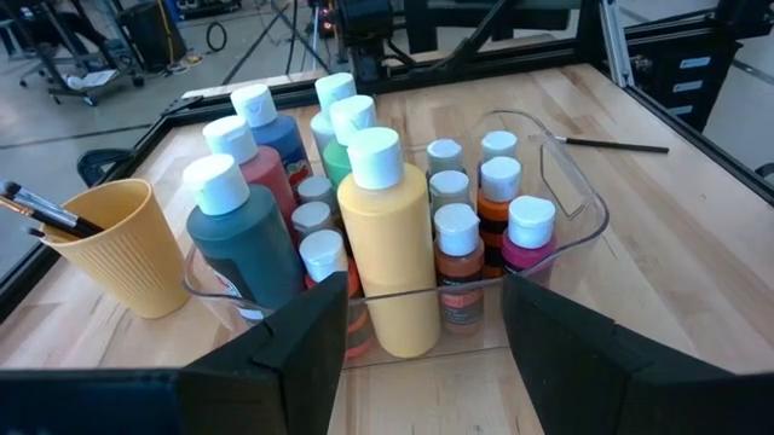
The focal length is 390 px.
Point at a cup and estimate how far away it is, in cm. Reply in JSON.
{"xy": [130, 257], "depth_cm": 30.3}
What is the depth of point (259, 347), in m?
0.065
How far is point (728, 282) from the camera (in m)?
0.295
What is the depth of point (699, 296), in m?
0.289
